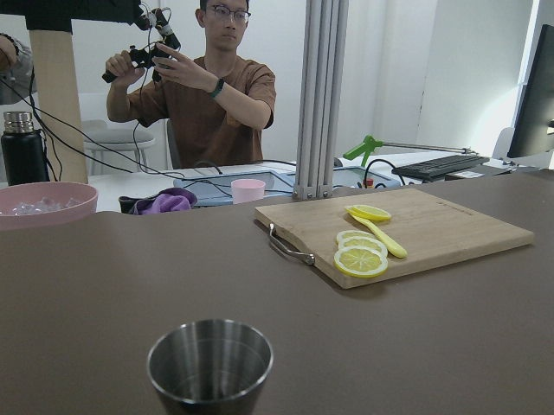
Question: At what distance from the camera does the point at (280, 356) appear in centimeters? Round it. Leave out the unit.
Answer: 33

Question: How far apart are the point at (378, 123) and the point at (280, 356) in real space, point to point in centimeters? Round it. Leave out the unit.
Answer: 262

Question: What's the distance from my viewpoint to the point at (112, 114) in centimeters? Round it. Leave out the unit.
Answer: 144

